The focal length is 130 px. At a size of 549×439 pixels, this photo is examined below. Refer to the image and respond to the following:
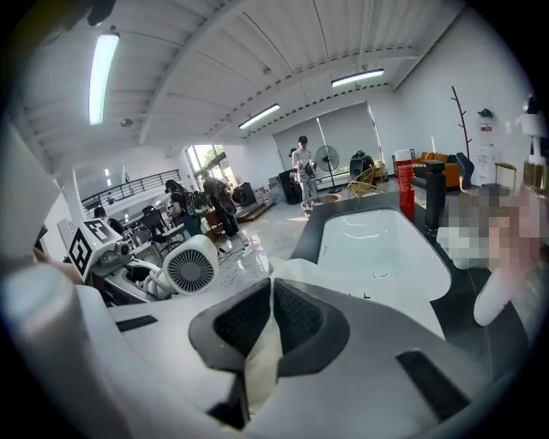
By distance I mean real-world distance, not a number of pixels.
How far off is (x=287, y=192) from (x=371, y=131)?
135.11 inches

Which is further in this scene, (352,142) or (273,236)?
(352,142)

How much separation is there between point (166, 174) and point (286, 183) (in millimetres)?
5337

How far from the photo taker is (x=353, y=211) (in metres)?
0.54

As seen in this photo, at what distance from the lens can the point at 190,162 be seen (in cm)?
507.9

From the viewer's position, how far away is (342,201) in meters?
0.66

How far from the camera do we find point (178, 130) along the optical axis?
2442 millimetres

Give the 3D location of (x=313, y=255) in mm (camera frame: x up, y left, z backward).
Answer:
(-113, -113, -353)

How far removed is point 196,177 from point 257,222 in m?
4.01

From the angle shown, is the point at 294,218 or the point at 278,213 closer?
the point at 294,218

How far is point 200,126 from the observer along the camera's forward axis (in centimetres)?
276.3

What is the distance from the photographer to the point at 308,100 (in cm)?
313.2

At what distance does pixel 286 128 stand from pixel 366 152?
2863 mm

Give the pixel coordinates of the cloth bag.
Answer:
(260, 351)

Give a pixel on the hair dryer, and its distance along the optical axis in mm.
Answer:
(190, 266), 145 mm

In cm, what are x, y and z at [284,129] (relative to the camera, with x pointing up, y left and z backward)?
(309.0, -37.6, -411.4)

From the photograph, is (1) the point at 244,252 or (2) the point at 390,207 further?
(1) the point at 244,252

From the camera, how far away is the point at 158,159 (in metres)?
4.33

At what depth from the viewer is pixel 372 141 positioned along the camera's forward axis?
3.23m
